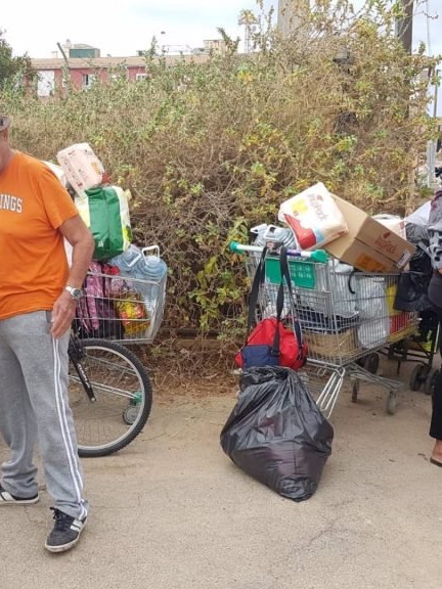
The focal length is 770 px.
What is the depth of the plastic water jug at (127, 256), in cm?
477.7
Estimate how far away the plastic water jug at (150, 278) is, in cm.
477.7
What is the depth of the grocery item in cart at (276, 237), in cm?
473.4
